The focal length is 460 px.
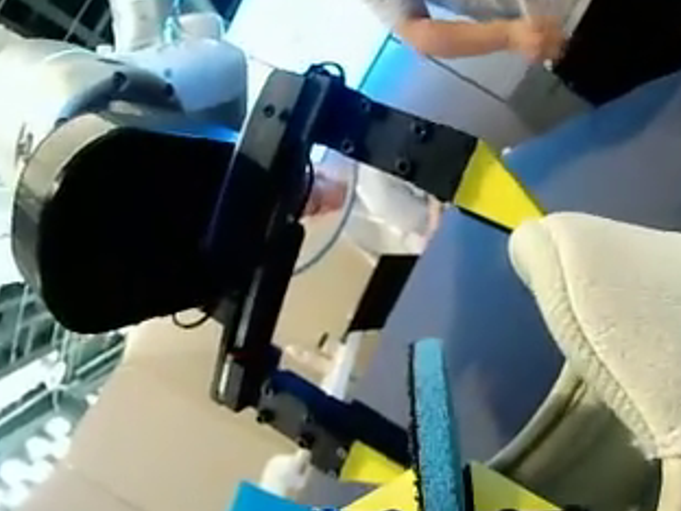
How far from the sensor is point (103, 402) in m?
2.374

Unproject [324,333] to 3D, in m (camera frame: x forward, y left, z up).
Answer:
(2.123, 0.081, -0.354)

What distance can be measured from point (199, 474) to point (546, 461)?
8.652 feet

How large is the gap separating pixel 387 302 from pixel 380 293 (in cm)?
3.6

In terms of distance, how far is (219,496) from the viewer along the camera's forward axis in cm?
227.4

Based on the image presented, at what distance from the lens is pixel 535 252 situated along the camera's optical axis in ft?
0.210

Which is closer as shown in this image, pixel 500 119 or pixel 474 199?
pixel 474 199

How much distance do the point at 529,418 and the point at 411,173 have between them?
7.85 inches

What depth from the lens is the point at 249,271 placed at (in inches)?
6.93

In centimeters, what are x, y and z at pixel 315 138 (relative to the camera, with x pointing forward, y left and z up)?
(15.3, 0.9, 3.9)

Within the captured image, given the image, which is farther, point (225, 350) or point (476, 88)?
point (476, 88)

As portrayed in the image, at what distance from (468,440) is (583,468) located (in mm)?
231

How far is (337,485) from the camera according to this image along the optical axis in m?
0.657

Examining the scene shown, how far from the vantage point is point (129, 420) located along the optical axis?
2366 millimetres

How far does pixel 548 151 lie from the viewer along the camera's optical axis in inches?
19.13

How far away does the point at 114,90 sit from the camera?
0.192 meters

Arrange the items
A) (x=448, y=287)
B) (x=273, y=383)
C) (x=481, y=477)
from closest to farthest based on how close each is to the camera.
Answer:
(x=481, y=477)
(x=273, y=383)
(x=448, y=287)

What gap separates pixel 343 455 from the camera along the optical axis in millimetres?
154

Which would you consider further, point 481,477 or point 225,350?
point 225,350

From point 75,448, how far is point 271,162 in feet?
8.999

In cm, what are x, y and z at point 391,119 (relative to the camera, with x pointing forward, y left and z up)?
(14.0, -1.5, 4.3)

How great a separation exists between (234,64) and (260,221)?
210 mm

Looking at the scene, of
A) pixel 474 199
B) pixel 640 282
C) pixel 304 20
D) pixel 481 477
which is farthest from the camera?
pixel 304 20
